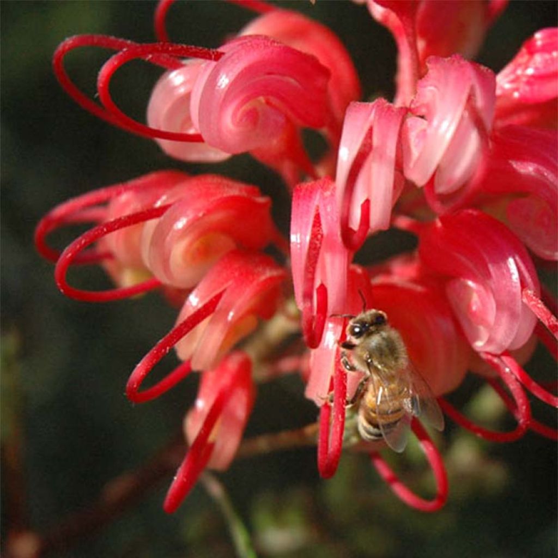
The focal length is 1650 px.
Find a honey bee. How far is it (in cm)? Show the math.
Pixel: (386, 381)
Opposite edges: (359, 314), (405, 445)
Size in the image = sqrt((405 - 359)^2 + (445 - 314)^2) = 139 px
Actual size ≈ 1.2 cm
Depth = focal length * actual size / size in the image = 1650 * 1.2 / 139 = 14.2 cm
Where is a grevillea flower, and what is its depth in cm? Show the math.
Pixel: (214, 423)
Opposite edges: (170, 512), (246, 355)
Size in the image = sqrt((246 - 170)^2 + (512 - 355)^2) = 174 px
Actual size ≈ 1.7 cm
Depth = focal length * actual size / size in the image = 1650 * 1.7 / 174 = 16.1 cm
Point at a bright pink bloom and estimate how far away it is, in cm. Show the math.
Pixel: (247, 102)
Opposite edges: (150, 106), (324, 101)
Size in the image = sqrt((324 - 150)^2 + (106 - 101)^2) = 174 px
Actual size ≈ 1.6 cm
Depth = focal length * actual size / size in the image = 1650 * 1.6 / 174 = 15.2 cm
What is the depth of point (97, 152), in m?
0.20
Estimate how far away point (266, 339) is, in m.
0.17
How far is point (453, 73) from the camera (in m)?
0.14
